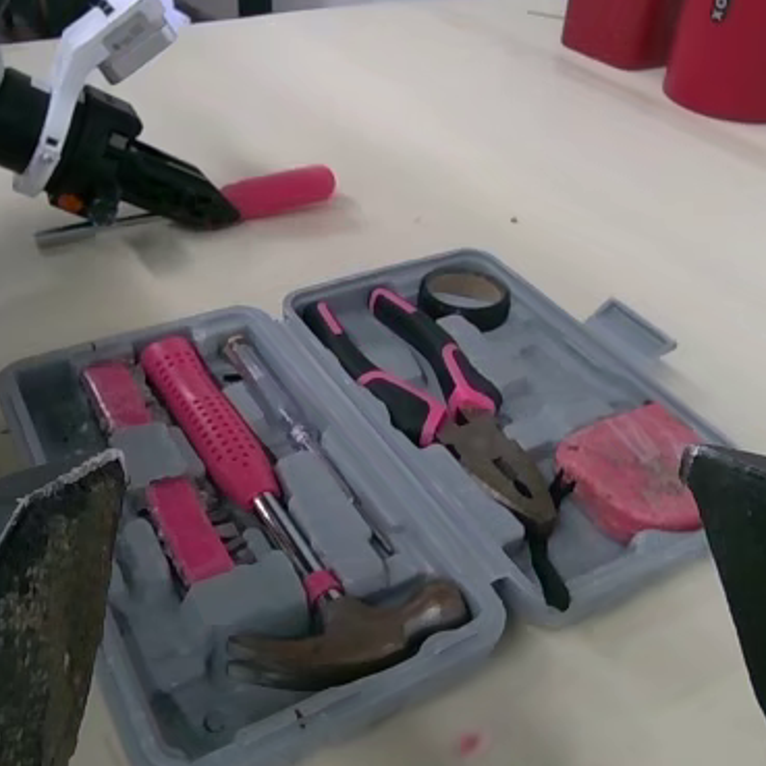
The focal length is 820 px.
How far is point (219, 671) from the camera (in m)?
0.246
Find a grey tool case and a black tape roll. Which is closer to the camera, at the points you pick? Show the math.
Grey tool case: pixel (200, 731), depth ≈ 22.8 cm
Black tape roll: pixel (463, 291), depth ≈ 38.9 cm
Depths: 22.8 < 38.9
Closer: grey tool case
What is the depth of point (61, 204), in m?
0.427
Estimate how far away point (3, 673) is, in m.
0.066
